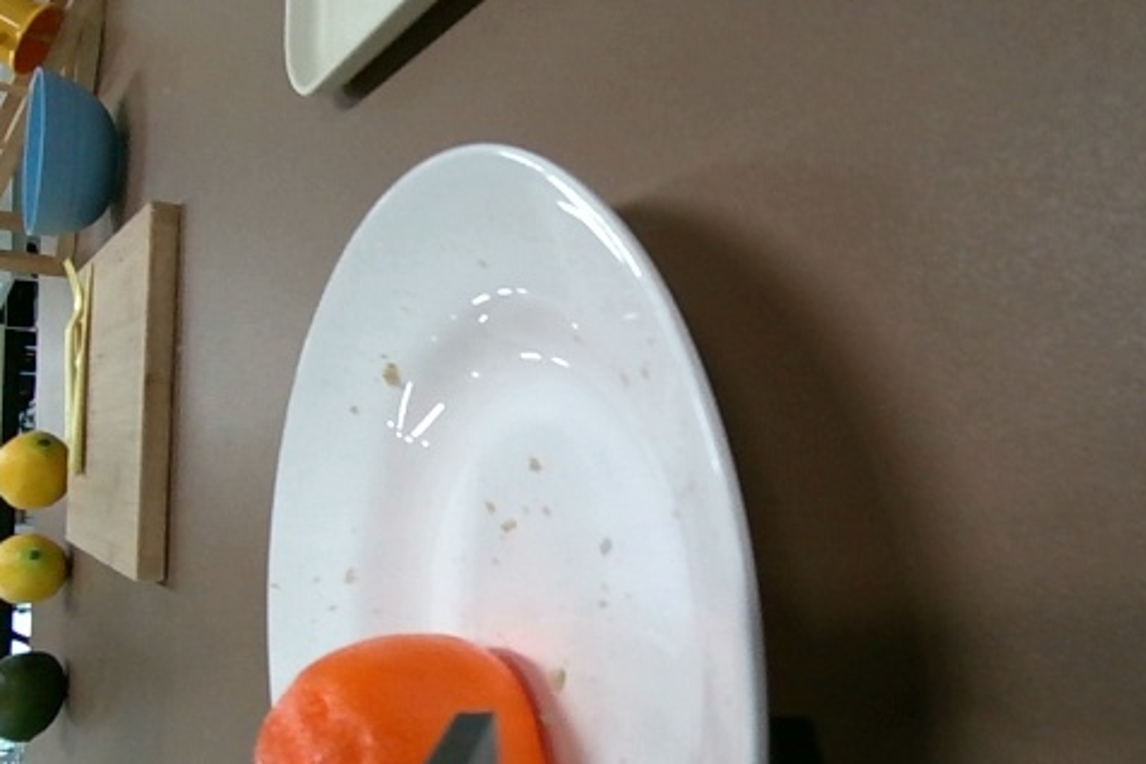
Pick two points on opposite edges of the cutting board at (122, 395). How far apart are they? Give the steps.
Actual span ≈ 23.8 cm
Opposite edges: (114, 567), (132, 216)
Apparent span = sqrt((132 - 114)^2 + (567 - 216)^2) = 351 px
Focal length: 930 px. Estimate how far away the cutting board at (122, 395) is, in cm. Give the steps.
Distance from the camera = focal length * actual span / apparent span = 930 * 23.8 / 351 = 63.1 cm
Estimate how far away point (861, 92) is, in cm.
16.6
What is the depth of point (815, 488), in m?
0.171
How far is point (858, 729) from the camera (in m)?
0.161
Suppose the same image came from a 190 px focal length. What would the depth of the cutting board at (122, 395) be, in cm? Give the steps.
Distance from the camera = focal length * actual span / apparent span = 190 * 23.8 / 351 = 12.9 cm
